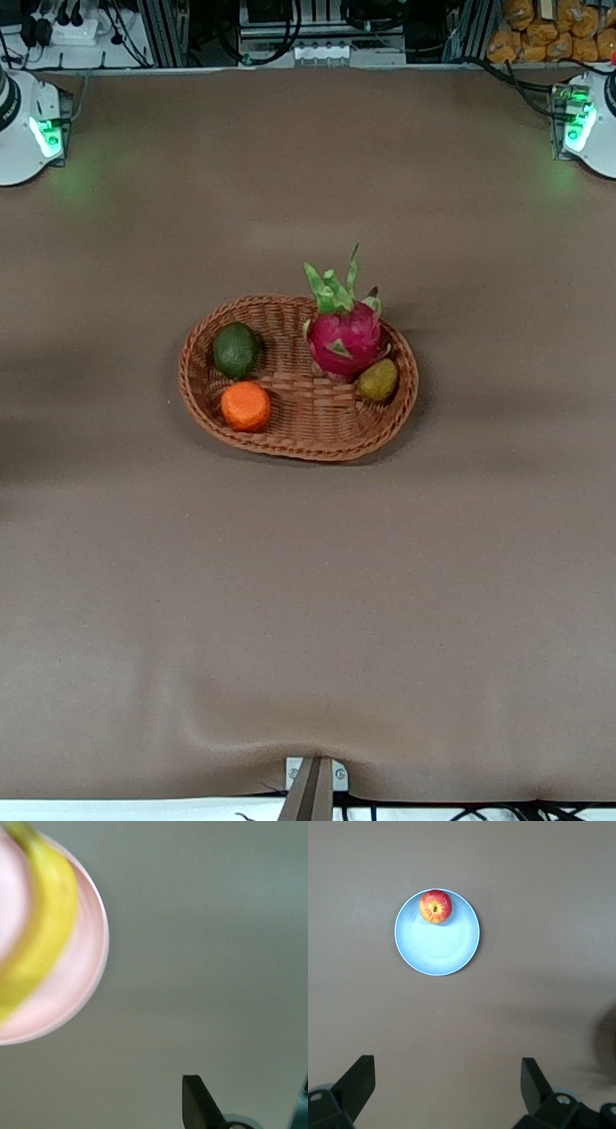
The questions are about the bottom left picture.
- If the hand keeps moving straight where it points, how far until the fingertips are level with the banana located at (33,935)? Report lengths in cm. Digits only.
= 15.5
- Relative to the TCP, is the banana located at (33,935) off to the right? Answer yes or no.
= no
